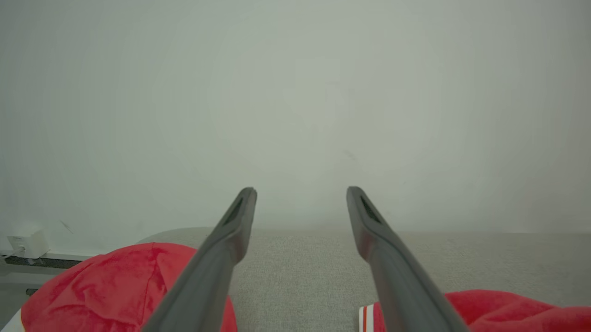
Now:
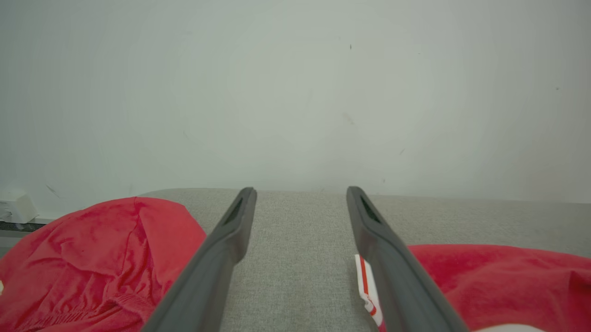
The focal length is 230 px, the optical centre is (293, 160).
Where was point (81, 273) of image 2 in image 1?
[103, 321]
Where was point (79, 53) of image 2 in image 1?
[100, 98]
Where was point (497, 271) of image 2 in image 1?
[498, 318]
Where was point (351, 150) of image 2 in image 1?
[355, 184]
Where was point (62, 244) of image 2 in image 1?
[84, 291]
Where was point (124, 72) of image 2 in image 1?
[141, 115]
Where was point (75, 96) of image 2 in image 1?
[94, 137]
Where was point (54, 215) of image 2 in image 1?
[64, 250]
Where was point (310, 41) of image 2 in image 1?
[313, 85]
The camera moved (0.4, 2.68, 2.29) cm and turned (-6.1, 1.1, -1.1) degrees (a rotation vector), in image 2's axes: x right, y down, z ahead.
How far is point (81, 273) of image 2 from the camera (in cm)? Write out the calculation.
Same point in image 1: (103, 321)
Lens distortion: too large to triangulate
Depth by eye ≈ 21.2 cm
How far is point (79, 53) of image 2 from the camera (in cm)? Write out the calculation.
Same point in image 1: (100, 98)
Lens distortion: too large to triangulate
Depth by eye ≈ 51.6 cm
